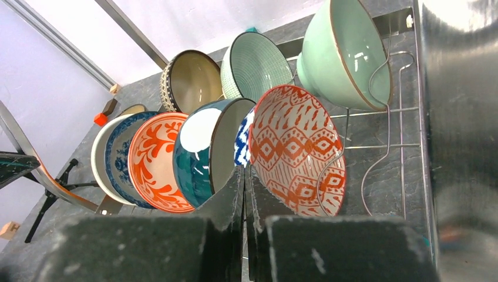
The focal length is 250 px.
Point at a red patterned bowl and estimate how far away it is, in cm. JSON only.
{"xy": [154, 138], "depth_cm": 28.2}
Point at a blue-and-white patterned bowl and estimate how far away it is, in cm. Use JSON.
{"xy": [125, 130], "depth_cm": 28.7}
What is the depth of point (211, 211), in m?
0.081
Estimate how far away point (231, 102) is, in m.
0.206
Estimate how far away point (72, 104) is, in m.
0.801
